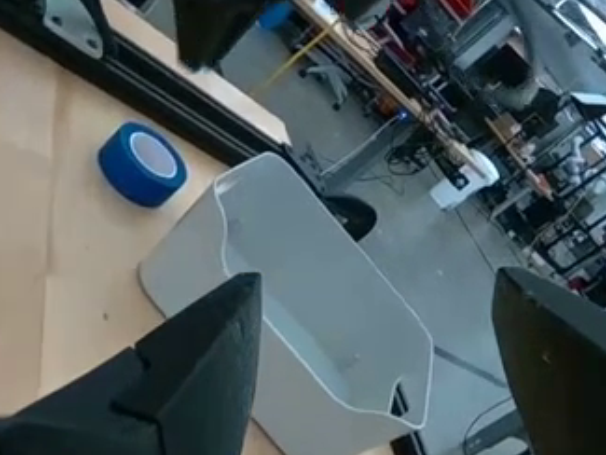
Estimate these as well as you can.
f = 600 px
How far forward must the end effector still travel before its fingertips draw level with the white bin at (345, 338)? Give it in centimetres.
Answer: Roughly 31.7 centimetres.
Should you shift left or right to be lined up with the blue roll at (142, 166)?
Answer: Left.
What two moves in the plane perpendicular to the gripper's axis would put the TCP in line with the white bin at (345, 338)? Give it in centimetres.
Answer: Right: 1.1 centimetres, down: 22.7 centimetres.
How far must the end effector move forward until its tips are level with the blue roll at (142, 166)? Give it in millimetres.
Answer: Roughly 300 millimetres.
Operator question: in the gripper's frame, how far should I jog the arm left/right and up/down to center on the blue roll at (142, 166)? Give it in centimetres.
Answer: Left: 13.4 centimetres, down: 7.6 centimetres.
